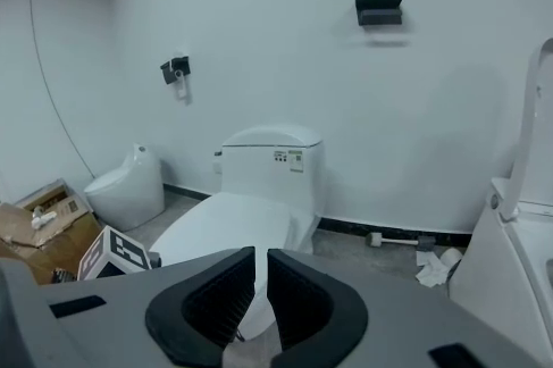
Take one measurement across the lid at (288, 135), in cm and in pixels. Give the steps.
Physical size ≈ 31.3 cm
Edge pixels: (233, 135), (320, 136)
Size in the image = √((320 − 233)² + (136 − 135)²) = 87 px
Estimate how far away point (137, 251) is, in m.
0.17
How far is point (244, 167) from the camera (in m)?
0.64
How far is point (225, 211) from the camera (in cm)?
50.8
